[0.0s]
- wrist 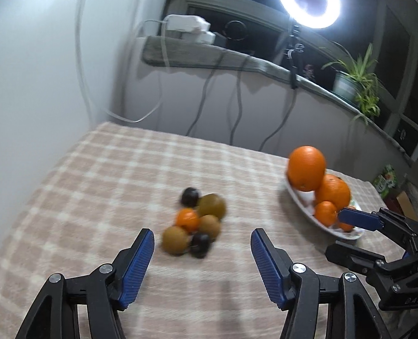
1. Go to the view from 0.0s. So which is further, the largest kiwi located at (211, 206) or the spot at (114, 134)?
spot at (114, 134)
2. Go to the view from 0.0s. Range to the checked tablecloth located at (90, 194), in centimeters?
19.3
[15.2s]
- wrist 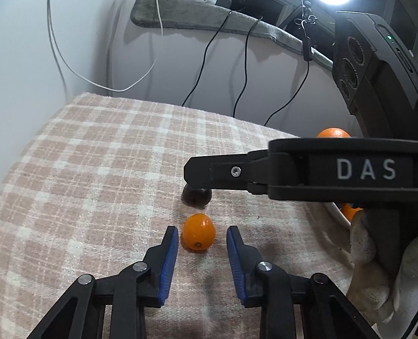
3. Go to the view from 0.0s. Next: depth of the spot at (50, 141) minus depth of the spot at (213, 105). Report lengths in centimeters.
-31.9
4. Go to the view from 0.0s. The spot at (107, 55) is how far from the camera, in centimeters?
30.0
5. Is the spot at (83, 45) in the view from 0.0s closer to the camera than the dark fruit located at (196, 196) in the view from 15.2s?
No
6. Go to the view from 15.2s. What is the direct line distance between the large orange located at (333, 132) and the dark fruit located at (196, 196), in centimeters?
18.4
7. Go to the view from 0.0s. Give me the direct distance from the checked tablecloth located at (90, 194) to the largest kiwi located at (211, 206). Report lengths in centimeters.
14.7
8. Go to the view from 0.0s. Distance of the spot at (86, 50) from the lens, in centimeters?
21.8
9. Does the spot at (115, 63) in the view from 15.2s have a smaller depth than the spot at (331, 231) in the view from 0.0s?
No
